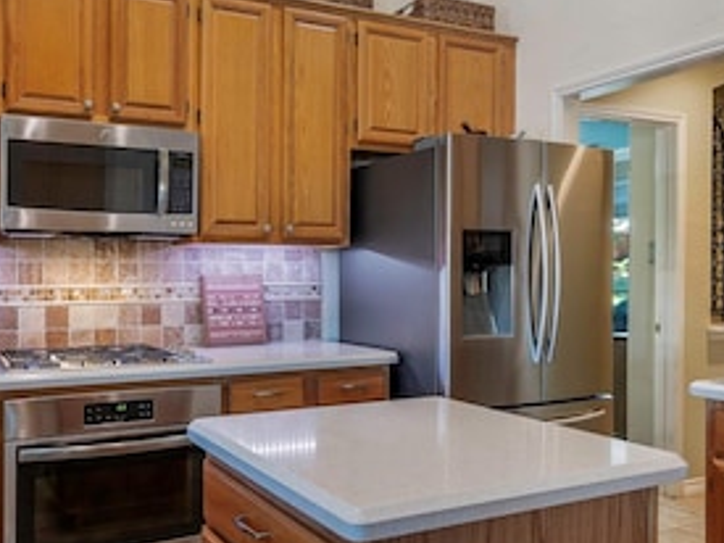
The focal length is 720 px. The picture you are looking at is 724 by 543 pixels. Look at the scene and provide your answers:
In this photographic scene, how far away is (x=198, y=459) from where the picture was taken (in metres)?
2.57

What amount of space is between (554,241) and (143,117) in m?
1.75

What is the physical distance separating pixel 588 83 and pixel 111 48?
2118mm

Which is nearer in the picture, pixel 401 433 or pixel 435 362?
pixel 401 433

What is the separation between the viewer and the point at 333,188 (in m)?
3.23

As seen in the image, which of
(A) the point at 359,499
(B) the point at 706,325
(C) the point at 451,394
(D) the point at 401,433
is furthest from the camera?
(B) the point at 706,325

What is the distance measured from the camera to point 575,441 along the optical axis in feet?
4.91

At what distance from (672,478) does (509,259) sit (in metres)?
1.81

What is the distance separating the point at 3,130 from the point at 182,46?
2.63 feet

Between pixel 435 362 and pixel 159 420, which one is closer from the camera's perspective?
pixel 159 420

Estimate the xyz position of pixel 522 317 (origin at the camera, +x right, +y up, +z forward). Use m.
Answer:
(0.62, -0.19, 3.08)

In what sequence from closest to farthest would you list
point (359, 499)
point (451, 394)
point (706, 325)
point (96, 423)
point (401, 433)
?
point (359, 499), point (401, 433), point (96, 423), point (451, 394), point (706, 325)

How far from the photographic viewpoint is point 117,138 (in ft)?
8.63

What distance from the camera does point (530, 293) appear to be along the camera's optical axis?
122 inches

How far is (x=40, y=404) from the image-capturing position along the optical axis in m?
2.24

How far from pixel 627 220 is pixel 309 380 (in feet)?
7.79

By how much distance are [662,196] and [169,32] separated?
280cm

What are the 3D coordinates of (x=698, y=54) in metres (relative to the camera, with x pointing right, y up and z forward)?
(1.26, 0.84, 3.02)

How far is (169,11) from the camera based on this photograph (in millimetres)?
2795

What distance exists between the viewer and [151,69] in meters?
2.76

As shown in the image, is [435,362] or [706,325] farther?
[706,325]

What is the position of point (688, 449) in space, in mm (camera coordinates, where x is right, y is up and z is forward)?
(1700, -953, 4203)

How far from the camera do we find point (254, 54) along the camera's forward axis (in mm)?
3007
